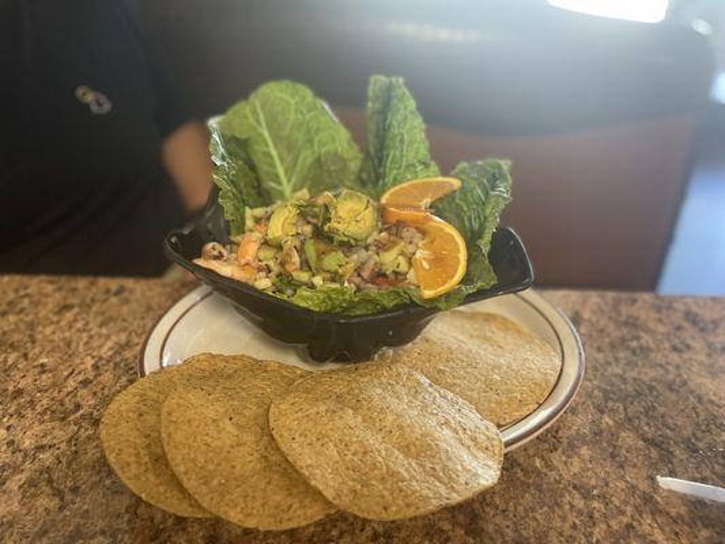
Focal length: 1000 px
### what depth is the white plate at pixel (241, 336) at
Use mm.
659 millimetres

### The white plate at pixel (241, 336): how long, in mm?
281 millimetres

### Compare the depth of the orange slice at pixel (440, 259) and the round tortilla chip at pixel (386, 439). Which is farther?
the orange slice

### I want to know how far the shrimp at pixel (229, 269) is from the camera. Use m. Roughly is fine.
0.62 metres

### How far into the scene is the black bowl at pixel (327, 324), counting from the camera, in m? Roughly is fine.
0.58 metres

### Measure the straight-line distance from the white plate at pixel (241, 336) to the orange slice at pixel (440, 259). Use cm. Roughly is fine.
14 centimetres

